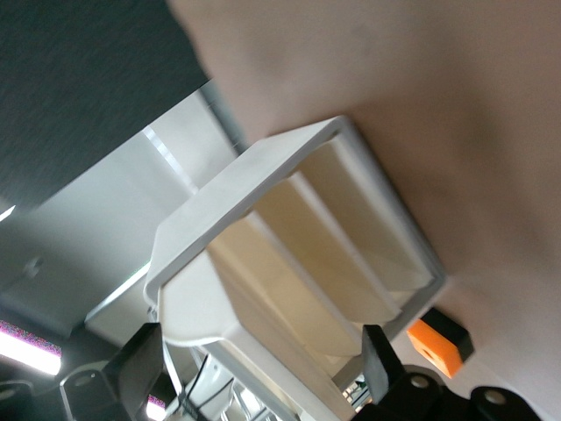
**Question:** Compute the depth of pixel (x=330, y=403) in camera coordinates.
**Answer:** The depth of pixel (x=330, y=403) is 34 centimeters.

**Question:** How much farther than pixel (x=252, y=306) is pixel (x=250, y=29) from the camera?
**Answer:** The difference in camera distance, pixel (x=250, y=29) minus pixel (x=252, y=306), is 10 centimeters.

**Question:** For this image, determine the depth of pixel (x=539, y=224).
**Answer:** Pixel (x=539, y=224) lies at roughly 27 centimeters from the camera.

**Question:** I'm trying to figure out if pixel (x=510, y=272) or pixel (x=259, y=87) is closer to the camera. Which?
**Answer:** The nearer to the camera, of pixel (x=510, y=272) and pixel (x=259, y=87), is pixel (x=510, y=272).

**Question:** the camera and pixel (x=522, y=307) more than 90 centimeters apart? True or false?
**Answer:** false

